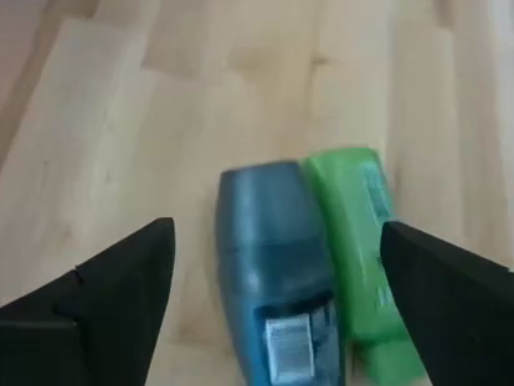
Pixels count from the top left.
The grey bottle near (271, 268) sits 54 mm from the gripper's fingertips.
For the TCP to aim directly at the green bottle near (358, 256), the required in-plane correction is 41 mm to the right and 43 mm down.
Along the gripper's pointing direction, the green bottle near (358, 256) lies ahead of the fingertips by 57 mm.
